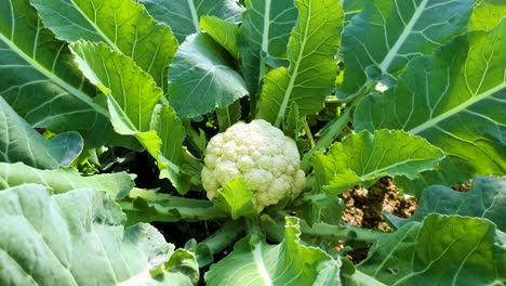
Depth to the spot at pixel <359, 78>, please. (in metres) Just the number.

1.39

Depth estimate for the plant stem at <167, 208>, please. (in metres) Just the number.

1.27

what is distance between the spot at pixel <502, 137> and the plant stem at <167, 208>
(in metres) Just the number.

0.48

Estimate how far the broad green leaf at <134, 104> lies from the cauliflower floret at <254, 163> in the physical scene. (in metres) Just the number.

0.19

Work out how far the broad green leaf at <134, 104> is from the camera's viewpoint. (in metres) Just the number.

1.22

Camera distance of the cauliflower floret (metres)? Just the number.

1.29

Where along the depth axis is the spot at pixel <502, 137>, counting from the camera (metres)? Just the number.

1.29

